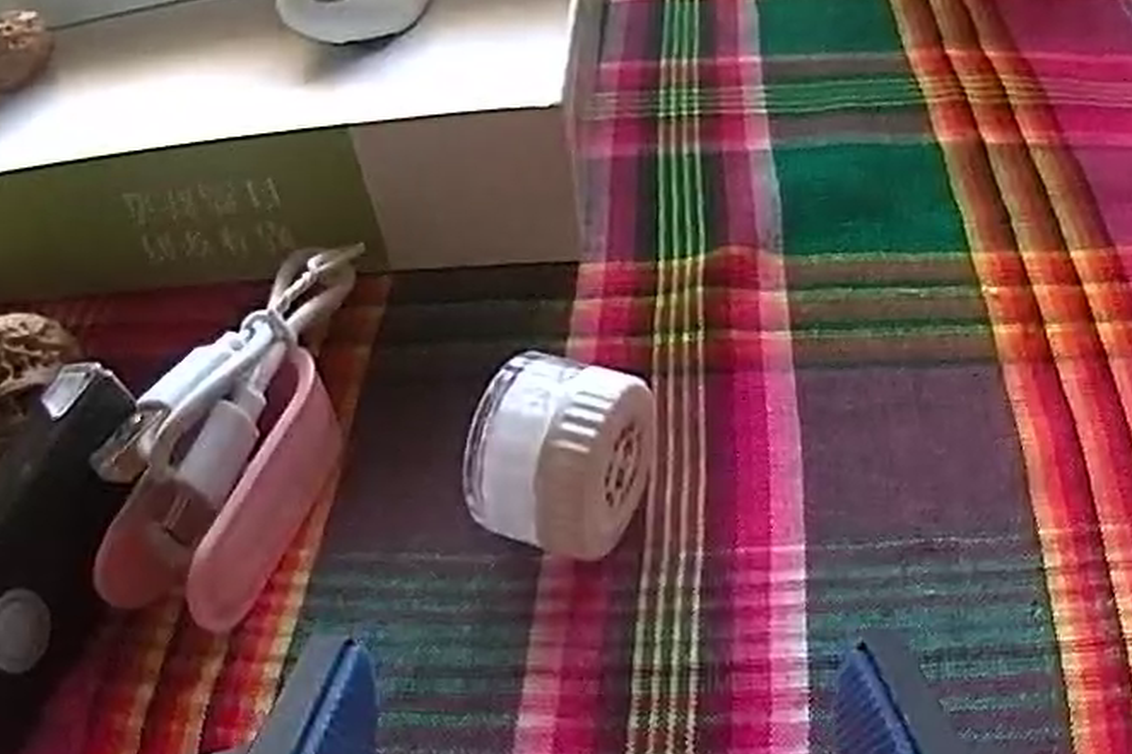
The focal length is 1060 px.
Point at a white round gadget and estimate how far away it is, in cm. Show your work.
Location: (561, 447)
Edge pixels: (536, 547), (582, 365)
Span in the image = √((582 − 536)² + (547 − 365)²) = 188 px
Physical span ≈ 2.6 cm
Distance from the camera = focal length × physical span ÷ span in the image = 1060 × 2.6 ÷ 188 = 14.7 cm
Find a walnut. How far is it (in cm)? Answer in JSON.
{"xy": [9, 47], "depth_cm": 27.0}
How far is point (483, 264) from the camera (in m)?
0.20
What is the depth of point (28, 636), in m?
0.14
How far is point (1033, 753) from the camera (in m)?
0.13
